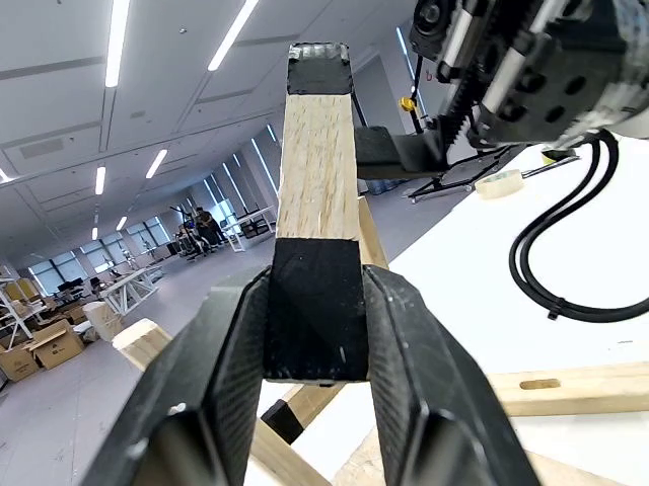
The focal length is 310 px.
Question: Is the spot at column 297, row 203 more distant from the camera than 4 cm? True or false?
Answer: True.

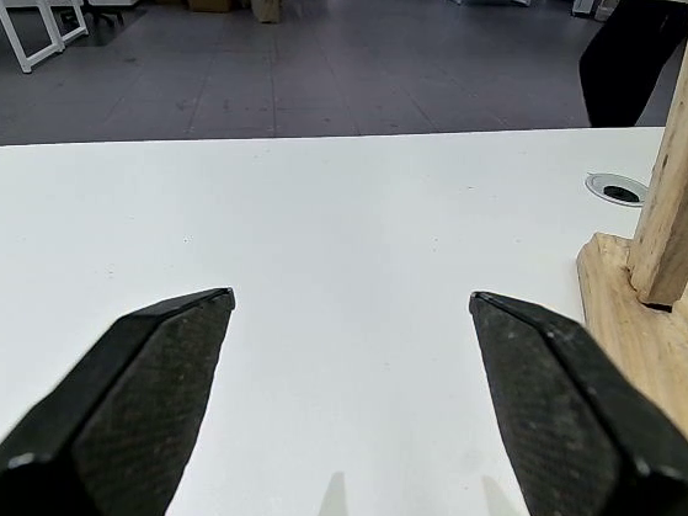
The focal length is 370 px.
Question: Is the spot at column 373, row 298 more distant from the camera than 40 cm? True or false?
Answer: False.

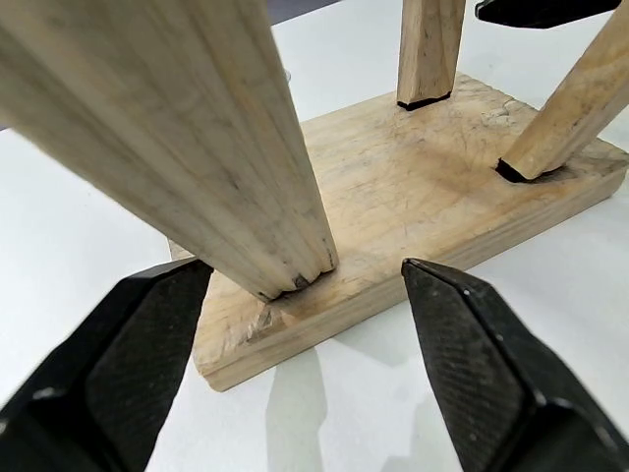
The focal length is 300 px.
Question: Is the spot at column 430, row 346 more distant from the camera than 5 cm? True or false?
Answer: True.

